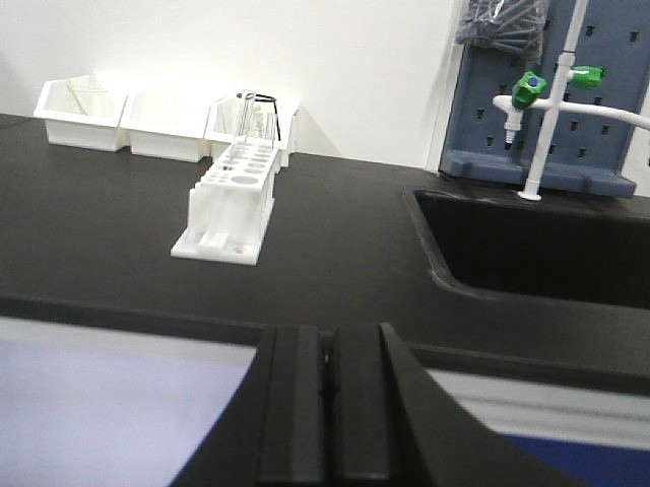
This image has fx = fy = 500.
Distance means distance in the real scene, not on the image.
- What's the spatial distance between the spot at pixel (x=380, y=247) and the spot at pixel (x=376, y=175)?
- Somewhere around 40.1 cm.
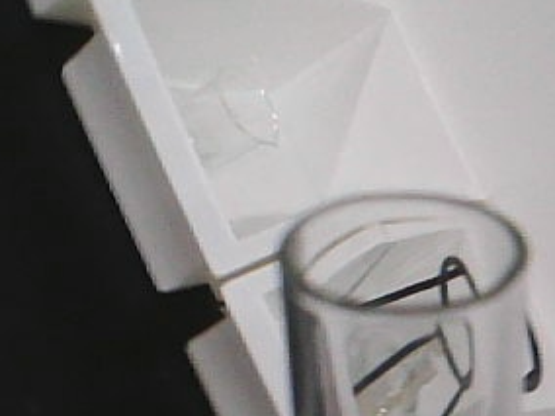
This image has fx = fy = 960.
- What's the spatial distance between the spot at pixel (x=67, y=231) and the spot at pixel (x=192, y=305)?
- Somewhere around 7.6 cm.
